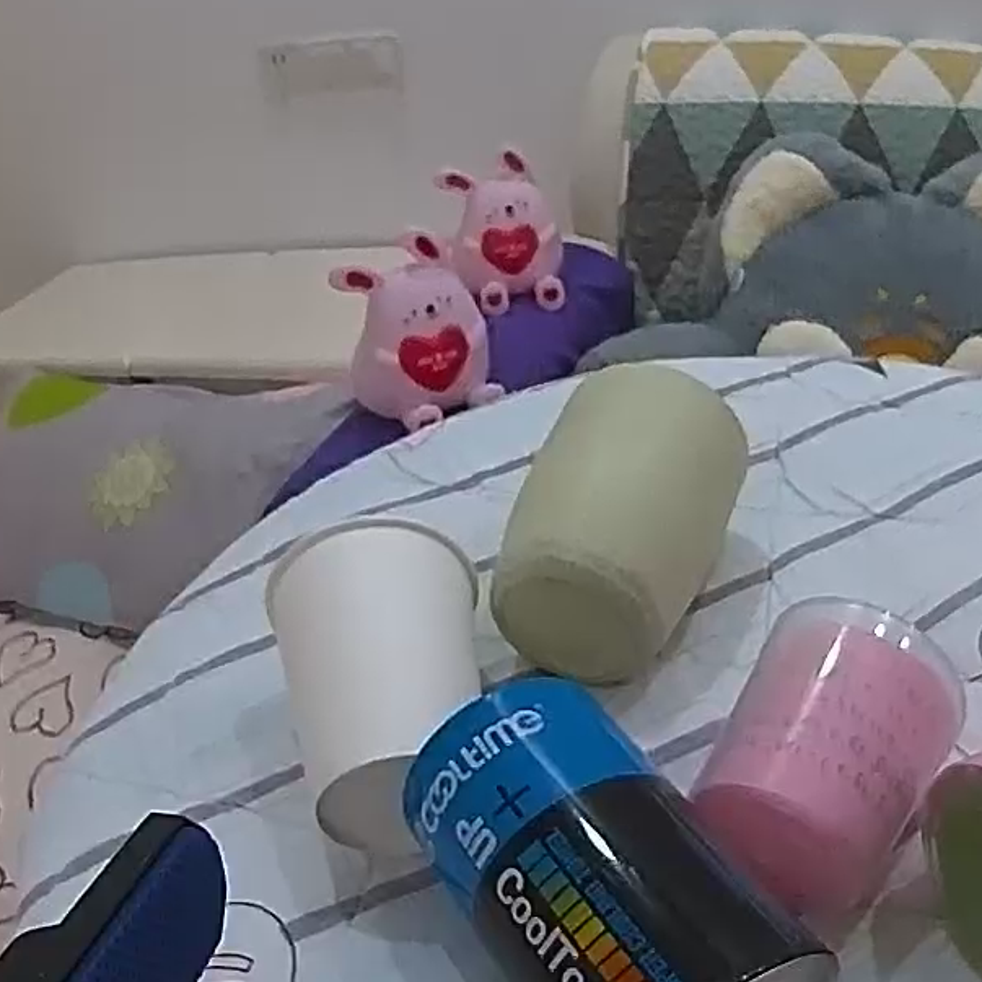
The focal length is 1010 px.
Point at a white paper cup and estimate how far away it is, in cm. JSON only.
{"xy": [370, 603], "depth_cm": 29.2}
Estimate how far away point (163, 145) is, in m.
1.441
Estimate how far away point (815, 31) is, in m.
1.122
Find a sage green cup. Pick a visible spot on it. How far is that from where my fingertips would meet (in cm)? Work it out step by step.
Where the fingertips would meet: pixel (629, 792), depth: about 13.1 cm
Sage green cup: pixel (632, 486), depth: about 33.9 cm
Ahead = object depth - fingertip depth = 33.9 - 13.1 = 20.8 cm
Right of the fingertips: about 0.1 cm
Down from the fingertips: about -5.0 cm
Distance = sqrt(ahead^2 + right^2 + down^2) = sqrt(20.8^2 + 0.1^2 + (-5.0)^2) = 21.4 cm
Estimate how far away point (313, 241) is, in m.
1.486
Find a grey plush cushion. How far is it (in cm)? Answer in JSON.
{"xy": [88, 508], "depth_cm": 104.4}
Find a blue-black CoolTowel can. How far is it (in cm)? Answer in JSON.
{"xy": [632, 935], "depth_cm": 20.0}
